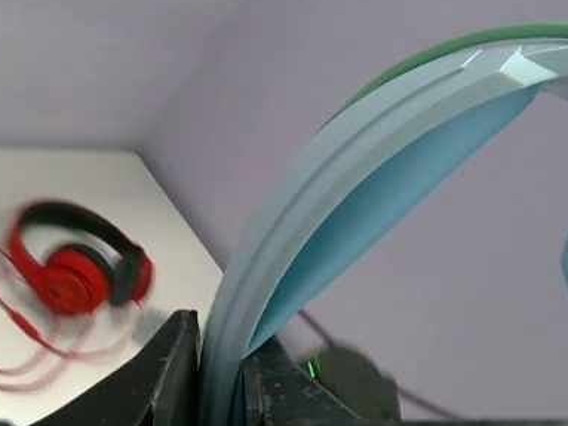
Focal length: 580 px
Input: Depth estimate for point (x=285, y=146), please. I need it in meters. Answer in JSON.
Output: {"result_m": 0.907}
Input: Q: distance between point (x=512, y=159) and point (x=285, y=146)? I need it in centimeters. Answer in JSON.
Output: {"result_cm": 32.5}
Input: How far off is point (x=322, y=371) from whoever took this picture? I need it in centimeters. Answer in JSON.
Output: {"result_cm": 36.0}
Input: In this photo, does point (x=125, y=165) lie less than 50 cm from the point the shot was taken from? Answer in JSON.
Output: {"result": false}
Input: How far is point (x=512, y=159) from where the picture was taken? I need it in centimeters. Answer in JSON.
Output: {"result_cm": 75.0}
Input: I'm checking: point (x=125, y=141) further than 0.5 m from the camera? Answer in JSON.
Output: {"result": true}
